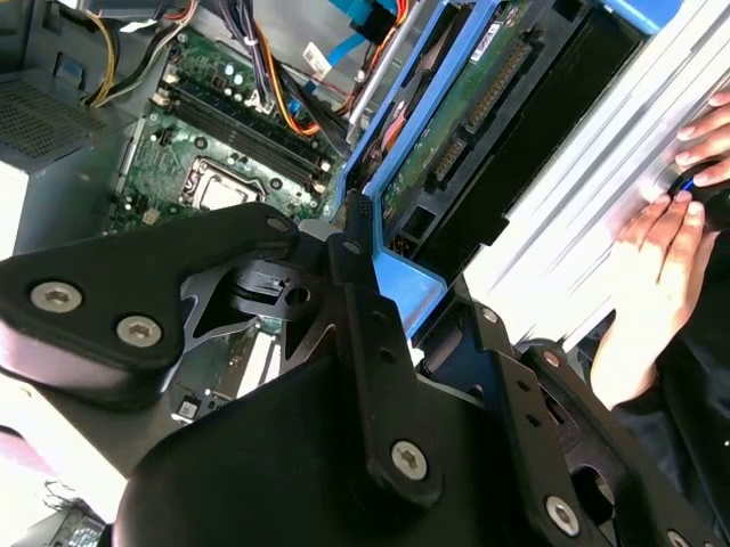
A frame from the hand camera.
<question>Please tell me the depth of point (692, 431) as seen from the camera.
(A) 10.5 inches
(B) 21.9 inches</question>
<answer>B</answer>
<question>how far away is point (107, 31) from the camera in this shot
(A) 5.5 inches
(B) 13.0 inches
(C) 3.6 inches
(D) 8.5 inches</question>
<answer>B</answer>
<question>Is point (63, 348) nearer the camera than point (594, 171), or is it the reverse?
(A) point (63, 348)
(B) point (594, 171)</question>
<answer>A</answer>
